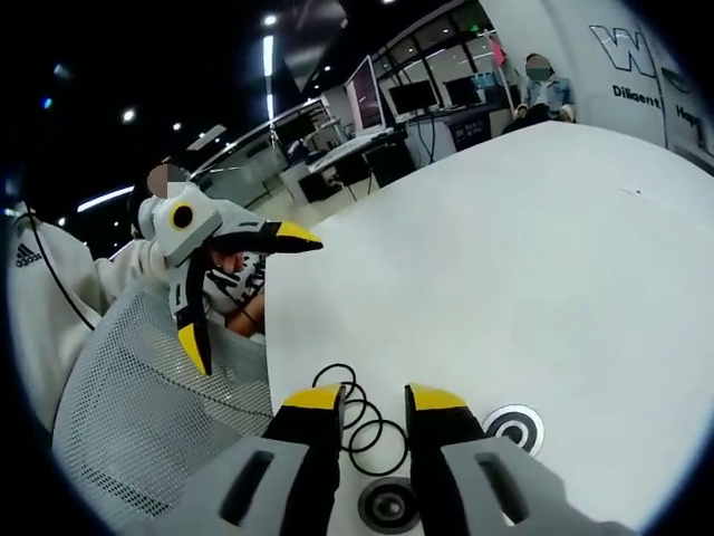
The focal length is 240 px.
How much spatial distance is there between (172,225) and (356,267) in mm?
238

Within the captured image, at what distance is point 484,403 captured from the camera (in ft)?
0.421

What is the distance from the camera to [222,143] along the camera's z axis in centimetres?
380.2

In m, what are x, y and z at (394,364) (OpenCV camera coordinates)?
(0.022, 0.075, 0.185)

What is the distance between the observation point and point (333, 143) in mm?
3763

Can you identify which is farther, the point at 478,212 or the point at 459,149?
the point at 459,149

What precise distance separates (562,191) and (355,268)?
1.135 feet

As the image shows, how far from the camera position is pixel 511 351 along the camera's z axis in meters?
0.147

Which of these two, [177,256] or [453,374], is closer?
[453,374]

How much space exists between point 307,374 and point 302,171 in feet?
12.163

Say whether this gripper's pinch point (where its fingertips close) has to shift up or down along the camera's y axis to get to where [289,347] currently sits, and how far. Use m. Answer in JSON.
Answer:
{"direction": "down", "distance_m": 0.023}

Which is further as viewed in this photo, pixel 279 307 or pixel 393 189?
pixel 393 189

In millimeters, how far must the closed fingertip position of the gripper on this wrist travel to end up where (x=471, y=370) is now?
78

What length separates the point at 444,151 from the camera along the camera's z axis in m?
1.807

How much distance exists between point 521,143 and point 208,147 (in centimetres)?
558.2

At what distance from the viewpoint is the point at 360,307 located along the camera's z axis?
25.6cm

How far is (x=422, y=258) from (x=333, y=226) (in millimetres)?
253

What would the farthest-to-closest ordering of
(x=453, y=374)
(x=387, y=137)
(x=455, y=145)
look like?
(x=455, y=145), (x=387, y=137), (x=453, y=374)

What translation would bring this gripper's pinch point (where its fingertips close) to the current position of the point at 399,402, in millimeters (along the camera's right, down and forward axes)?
(20, 34, 31)

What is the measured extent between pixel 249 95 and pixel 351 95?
13.299 feet

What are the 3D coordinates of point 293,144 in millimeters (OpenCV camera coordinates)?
(-1168, -2061, 3240)

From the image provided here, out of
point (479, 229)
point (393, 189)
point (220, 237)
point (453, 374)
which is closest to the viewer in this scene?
point (453, 374)

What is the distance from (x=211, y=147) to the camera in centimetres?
375.8

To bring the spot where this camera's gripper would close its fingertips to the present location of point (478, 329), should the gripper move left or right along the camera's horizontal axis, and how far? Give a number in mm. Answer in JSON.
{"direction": "right", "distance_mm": 87}

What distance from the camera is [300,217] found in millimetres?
3322

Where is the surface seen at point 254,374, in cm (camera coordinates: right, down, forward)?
(-12.9, 11.6, 23.3)

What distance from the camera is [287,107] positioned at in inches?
149.43
